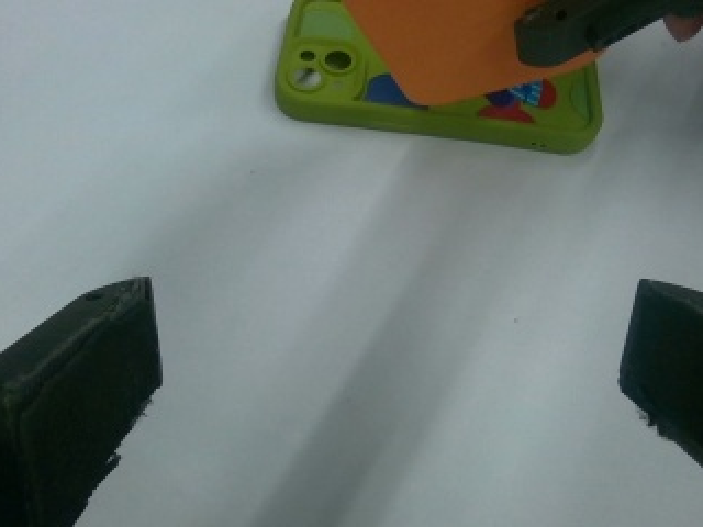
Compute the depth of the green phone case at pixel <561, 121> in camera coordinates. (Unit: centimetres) 21.6
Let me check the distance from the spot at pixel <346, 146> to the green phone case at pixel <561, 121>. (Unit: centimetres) 9.8
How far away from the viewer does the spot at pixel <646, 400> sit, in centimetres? 8.4
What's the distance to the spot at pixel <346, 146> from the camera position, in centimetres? 21.6
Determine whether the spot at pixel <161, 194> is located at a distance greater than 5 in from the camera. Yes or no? yes
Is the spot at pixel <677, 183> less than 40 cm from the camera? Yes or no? yes
